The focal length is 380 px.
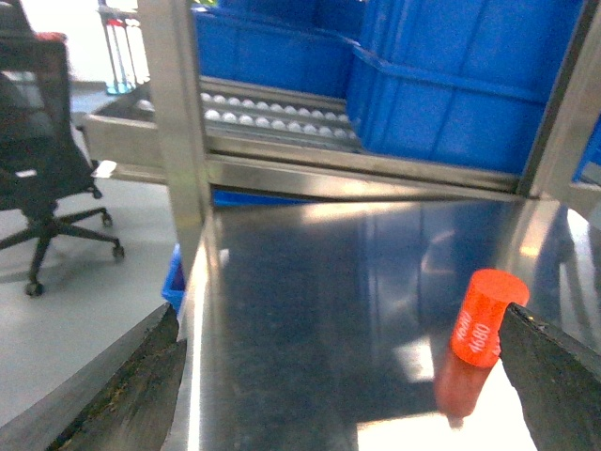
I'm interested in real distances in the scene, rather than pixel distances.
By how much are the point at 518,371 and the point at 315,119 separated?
0.944 meters

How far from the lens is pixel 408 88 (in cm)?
66.8

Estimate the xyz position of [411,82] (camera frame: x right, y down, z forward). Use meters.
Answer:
(0.182, -0.266, 0.661)

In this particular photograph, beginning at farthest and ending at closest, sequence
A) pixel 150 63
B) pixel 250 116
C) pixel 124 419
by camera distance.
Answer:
pixel 250 116 → pixel 150 63 → pixel 124 419

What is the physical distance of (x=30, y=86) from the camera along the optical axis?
1389mm

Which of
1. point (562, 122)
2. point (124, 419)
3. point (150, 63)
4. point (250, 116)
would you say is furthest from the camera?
point (250, 116)

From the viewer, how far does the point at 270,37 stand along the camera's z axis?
1.032 meters

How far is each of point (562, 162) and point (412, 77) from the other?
0.300 metres

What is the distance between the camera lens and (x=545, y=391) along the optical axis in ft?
0.269

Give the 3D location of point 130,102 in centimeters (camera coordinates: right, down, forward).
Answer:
(-35.5, -26.4, 75.8)

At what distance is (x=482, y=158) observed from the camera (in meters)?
0.742

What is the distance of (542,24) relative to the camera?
0.618 meters

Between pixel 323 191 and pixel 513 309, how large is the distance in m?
0.575

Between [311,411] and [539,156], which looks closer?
[311,411]

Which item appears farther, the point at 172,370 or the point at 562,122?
the point at 562,122

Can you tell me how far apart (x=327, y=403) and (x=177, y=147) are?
1.430 feet

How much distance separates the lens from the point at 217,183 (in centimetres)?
63.5

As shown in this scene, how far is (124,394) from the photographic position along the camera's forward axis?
0.072 meters

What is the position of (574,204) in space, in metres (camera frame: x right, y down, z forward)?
(0.541, -0.060, 0.764)

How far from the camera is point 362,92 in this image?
0.800m

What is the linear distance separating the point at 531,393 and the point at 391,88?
2.148 ft

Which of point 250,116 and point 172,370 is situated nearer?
point 172,370

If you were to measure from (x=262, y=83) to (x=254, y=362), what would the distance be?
932 millimetres
